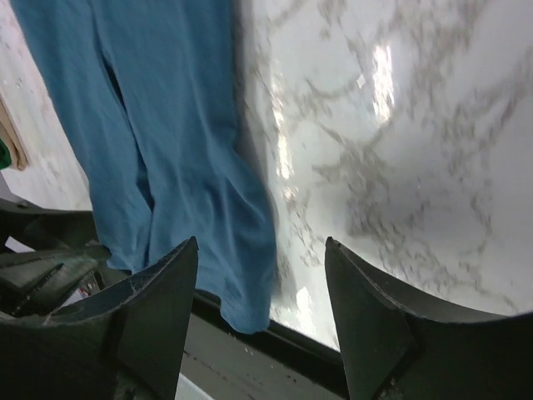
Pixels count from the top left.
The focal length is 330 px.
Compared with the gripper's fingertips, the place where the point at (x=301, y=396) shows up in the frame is lower.
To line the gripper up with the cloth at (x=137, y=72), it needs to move 2.8 inches left.
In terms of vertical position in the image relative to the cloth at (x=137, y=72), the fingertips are further down.
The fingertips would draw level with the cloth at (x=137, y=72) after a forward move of 3.9 inches.
